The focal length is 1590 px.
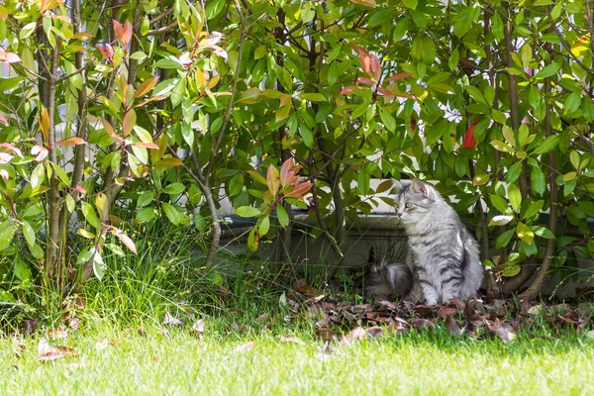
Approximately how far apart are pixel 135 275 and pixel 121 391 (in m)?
2.36

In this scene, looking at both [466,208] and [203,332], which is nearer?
[203,332]

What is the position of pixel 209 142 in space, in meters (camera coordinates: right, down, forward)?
(-0.47, -0.30, 8.62)

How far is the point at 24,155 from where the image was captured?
7066 mm

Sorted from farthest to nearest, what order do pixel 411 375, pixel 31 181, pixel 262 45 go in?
pixel 262 45 > pixel 31 181 > pixel 411 375

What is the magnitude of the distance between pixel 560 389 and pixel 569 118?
12.1 ft

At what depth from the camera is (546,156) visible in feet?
29.7

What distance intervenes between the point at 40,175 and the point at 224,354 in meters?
1.10

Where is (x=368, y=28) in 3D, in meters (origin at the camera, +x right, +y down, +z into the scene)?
(0.40, -0.95, 8.89)

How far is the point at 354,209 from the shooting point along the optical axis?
982 centimetres

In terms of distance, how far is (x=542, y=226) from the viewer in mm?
9055

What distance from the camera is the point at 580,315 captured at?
7.58 m

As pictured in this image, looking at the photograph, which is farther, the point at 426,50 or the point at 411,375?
the point at 426,50

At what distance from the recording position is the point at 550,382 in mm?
5270

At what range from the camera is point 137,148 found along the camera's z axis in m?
6.61

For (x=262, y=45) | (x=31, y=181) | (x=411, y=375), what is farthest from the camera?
(x=262, y=45)

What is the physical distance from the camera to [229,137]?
9.06 meters

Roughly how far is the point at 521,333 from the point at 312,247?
3447 millimetres

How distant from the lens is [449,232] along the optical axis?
28.7 feet

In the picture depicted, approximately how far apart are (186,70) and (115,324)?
4.13ft

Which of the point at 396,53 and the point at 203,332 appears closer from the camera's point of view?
the point at 203,332

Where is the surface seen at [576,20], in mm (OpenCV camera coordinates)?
(1401, -890, 7969)

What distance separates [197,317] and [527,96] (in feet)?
7.28
